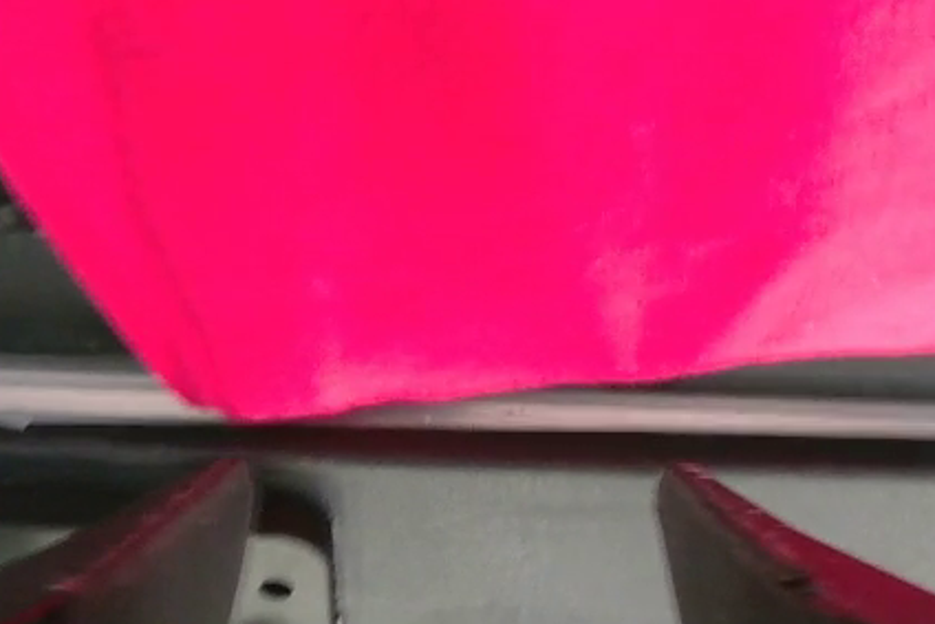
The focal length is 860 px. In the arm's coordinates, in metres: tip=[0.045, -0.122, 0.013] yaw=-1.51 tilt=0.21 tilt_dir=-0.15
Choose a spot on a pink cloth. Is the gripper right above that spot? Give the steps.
Pink cloth: at (369, 122)
Going straight down, the gripper lands at: (452, 466)
Offset right in the image: about -0.011 m
Offset up in the image: about 0.064 m
Image right, in the arm's axes = (cos(yaw), sin(yaw)) = (cos(-1.51), sin(-1.51)) = (0.061, -0.998)
Image up, in the arm's axes = (-sin(yaw), cos(yaw)) = (0.998, 0.061)
Move = offset right * image right + offset up * image up = -0.011 * (0.061, -0.998) + 0.064 * (0.998, 0.061) = (0.063, 0.015) m
Goal = tip + move = (0.045, -0.122) + (0.063, 0.015) = (0.108, -0.107) m
Distance to move = sqrt(0.063^2 + 0.015^2) = 0.065 m
Lined up (within 0.02 m)? 0.065 >= 0.02, so no
